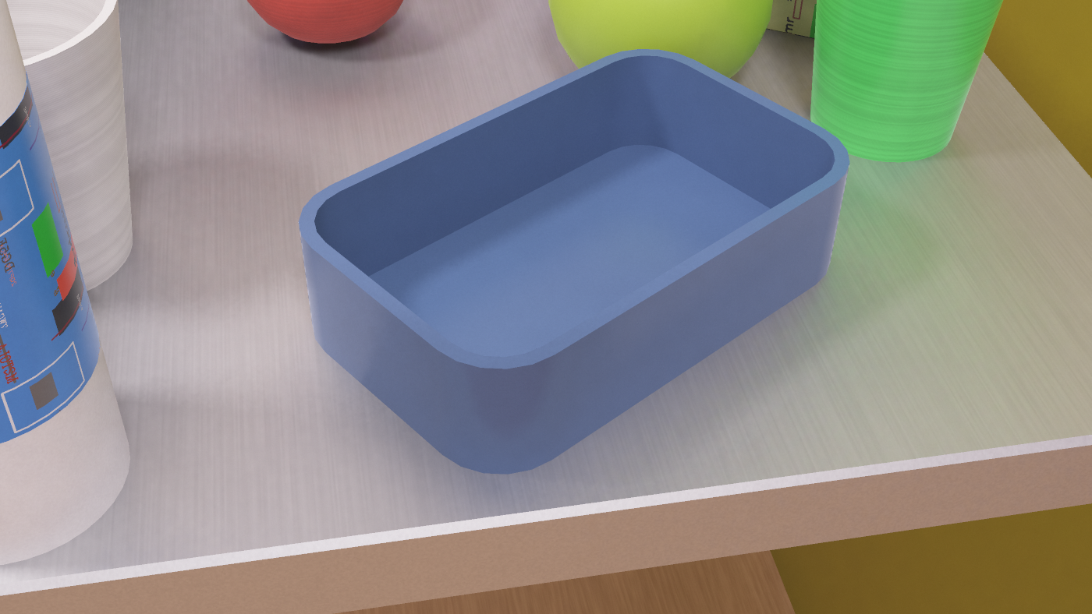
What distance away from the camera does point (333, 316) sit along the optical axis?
373 mm

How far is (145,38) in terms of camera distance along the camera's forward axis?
0.523m

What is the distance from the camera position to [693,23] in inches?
17.58

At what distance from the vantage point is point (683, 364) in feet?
1.253

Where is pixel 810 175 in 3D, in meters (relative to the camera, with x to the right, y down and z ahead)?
(0.083, -0.041, 0.419)

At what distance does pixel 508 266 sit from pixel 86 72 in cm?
13.4

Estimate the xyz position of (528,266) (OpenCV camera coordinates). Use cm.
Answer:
(-0.5, -1.2, 41.5)

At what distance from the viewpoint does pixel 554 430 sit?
35.1 centimetres

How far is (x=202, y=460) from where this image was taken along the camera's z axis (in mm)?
356

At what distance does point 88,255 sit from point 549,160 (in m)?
0.148

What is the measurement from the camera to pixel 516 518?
34.4cm

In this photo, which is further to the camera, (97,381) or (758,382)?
(758,382)

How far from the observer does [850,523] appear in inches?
14.57

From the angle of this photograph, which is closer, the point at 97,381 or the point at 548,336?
the point at 97,381

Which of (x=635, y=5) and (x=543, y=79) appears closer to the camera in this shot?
(x=635, y=5)

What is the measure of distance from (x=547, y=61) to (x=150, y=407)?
218 mm
